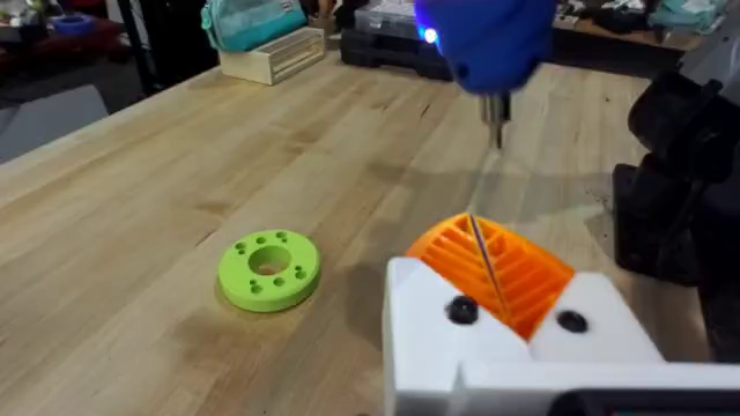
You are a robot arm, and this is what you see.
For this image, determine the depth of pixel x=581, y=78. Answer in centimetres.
82.2
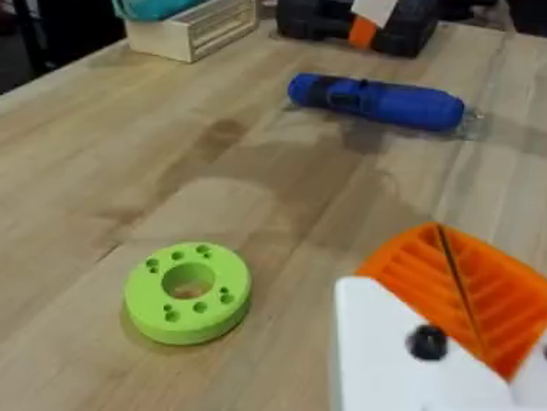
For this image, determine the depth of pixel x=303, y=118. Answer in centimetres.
62.3
